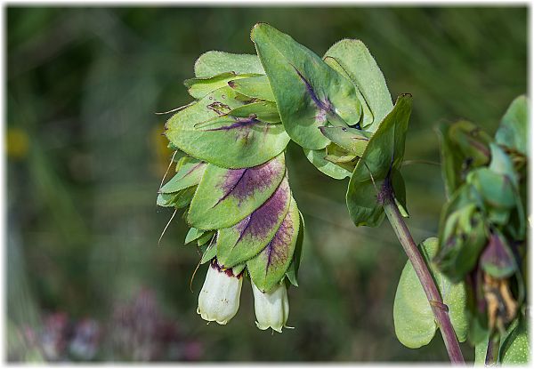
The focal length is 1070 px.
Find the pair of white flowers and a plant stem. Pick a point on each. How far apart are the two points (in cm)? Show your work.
Pair of white flowers: at (229, 300), depth ≈ 23.8 cm
Plant stem: at (421, 274), depth ≈ 20.9 cm
Gap across the image ≈ 3.9 cm
Depth gap = 23.8 - 20.9 = 2.9 cm
Total distance = √(gap across the image² + depth gap²) = √(3.9² + 2.9²) = 4.9 cm
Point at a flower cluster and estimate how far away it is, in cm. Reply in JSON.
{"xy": [256, 163], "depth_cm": 21.7}
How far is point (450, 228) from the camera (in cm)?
17.9
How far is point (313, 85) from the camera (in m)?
0.217
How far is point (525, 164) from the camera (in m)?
0.188
